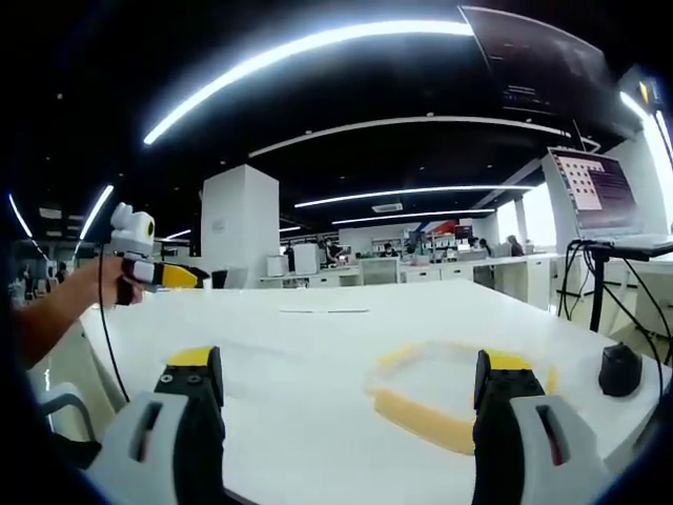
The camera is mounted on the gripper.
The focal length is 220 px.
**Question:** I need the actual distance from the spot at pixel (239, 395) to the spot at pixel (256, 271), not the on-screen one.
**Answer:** 333cm or so.

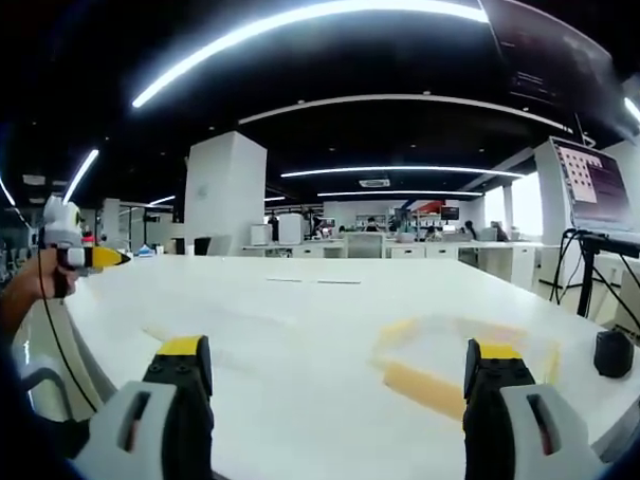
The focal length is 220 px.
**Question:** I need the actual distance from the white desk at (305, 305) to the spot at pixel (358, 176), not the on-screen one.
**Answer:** 516cm or so.

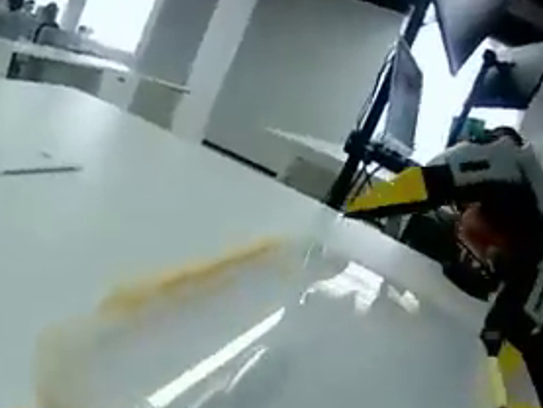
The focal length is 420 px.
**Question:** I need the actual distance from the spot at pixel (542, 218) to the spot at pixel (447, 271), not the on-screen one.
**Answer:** 46cm or so.

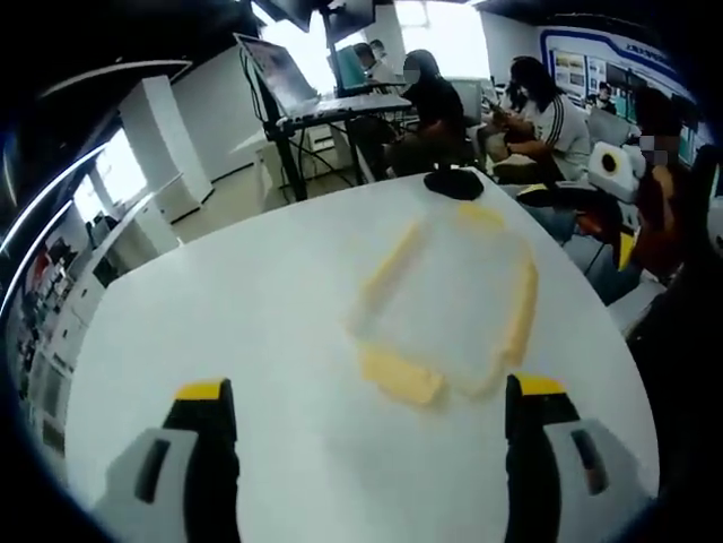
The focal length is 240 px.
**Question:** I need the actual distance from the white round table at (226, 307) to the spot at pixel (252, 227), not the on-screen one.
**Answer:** 19cm or so.

